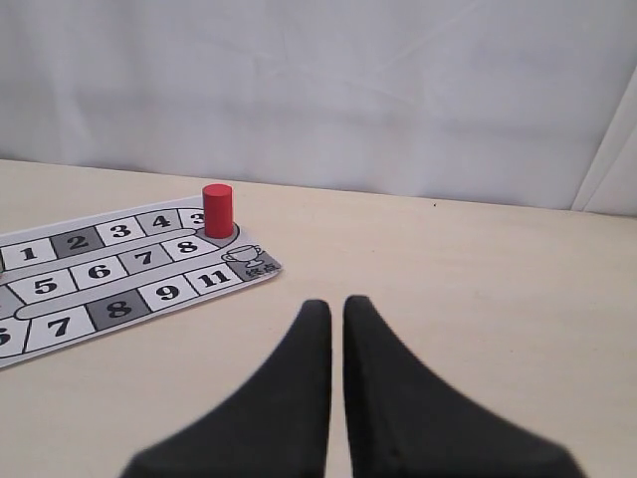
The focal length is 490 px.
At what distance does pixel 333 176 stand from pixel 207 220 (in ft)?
0.727

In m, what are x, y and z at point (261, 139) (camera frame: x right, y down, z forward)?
(-0.080, -0.112, 0.695)

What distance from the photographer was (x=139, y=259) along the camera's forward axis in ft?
1.700

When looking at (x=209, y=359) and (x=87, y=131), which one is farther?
(x=87, y=131)

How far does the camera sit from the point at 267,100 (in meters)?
0.667

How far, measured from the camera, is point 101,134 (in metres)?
0.707

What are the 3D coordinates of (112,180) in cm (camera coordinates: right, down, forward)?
(-28.3, -5.3, 68.3)

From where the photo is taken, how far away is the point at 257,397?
0.073 metres

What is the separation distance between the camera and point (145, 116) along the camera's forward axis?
0.689 m

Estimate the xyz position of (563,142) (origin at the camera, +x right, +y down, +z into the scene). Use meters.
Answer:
(0.333, -0.103, 0.669)

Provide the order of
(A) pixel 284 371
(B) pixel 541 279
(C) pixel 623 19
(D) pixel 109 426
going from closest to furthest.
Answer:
(A) pixel 284 371, (D) pixel 109 426, (B) pixel 541 279, (C) pixel 623 19

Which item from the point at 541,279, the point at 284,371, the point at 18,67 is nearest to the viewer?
the point at 284,371

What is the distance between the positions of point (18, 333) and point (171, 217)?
0.742 feet

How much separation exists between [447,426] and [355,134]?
63.8 centimetres

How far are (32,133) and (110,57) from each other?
175mm

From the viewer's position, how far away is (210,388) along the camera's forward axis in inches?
14.61

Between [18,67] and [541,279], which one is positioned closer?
[541,279]

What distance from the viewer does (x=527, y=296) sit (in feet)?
1.679

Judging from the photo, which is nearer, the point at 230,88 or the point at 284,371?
the point at 284,371

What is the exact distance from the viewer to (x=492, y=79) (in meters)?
0.635

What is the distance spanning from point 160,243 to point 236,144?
0.211 m

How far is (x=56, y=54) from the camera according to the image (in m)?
0.657

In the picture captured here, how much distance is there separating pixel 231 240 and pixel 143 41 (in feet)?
0.965
